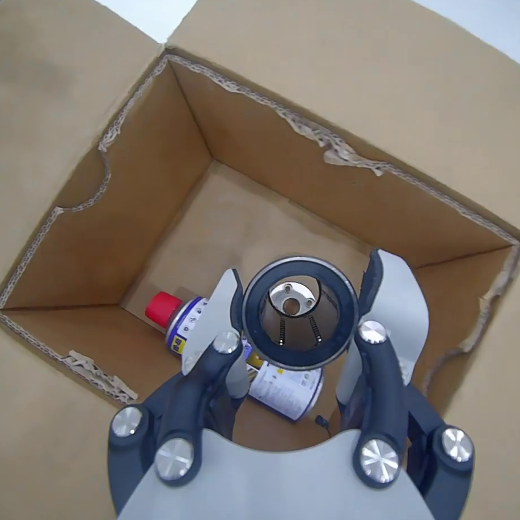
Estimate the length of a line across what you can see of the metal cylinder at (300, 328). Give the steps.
Actual size ≈ 4.5 cm
Edges: (300, 256), (300, 370)
Size in pixels = 370 − 256 = 114 px
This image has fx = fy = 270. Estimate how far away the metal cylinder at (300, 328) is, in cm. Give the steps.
Distance = focal length × actual size ÷ size in pixels = 270 × 4.5 ÷ 114 = 10.7 cm
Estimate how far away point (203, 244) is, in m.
0.329
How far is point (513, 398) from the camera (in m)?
0.179
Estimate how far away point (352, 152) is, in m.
0.195
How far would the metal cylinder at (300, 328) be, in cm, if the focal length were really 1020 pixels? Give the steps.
Distance = focal length × actual size ÷ size in pixels = 1020 × 4.5 ÷ 114 = 40.3 cm
